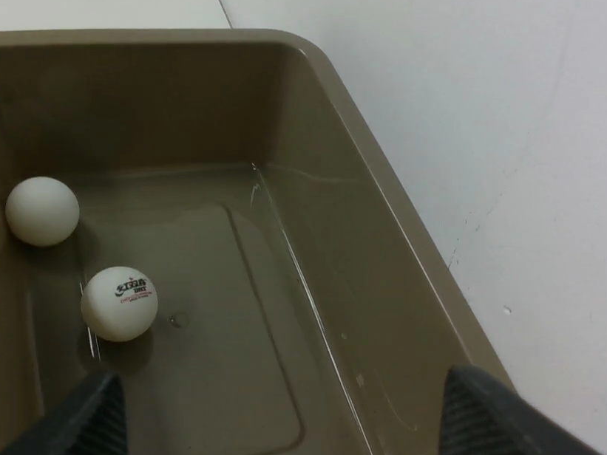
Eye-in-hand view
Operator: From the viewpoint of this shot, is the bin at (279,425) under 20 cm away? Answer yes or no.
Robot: No
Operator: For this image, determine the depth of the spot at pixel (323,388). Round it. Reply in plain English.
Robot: 36 cm or so.
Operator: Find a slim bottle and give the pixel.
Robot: This photo doesn't show any slim bottle.
